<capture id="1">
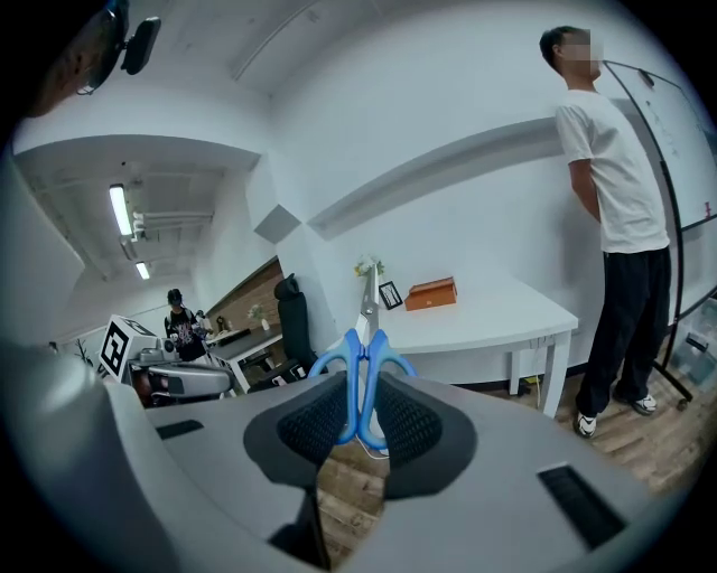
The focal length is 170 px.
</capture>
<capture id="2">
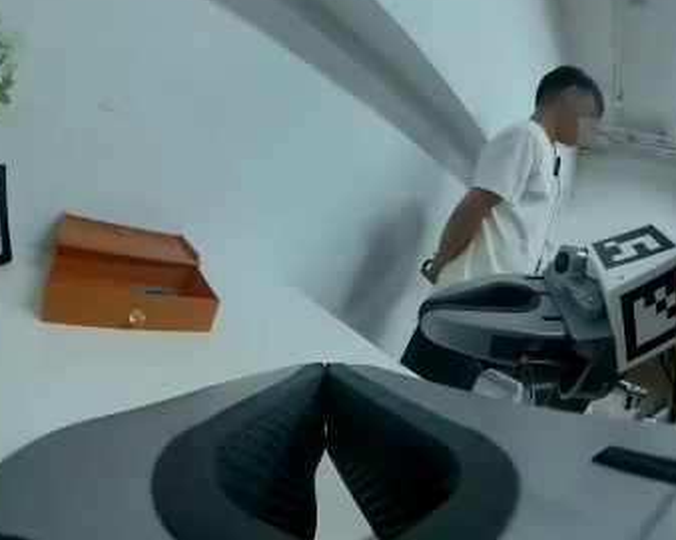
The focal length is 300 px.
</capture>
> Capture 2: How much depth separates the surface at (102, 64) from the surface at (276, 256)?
0.53 m
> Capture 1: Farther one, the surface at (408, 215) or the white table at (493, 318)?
The surface at (408, 215)
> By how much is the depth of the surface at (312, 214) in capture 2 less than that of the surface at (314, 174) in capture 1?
0.20 m
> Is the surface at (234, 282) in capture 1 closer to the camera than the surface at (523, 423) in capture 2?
No
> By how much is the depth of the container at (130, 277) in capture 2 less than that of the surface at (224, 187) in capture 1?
1.66 m
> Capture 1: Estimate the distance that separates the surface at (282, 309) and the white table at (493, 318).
1.59 m
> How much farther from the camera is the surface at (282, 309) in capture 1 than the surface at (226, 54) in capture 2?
0.94 m
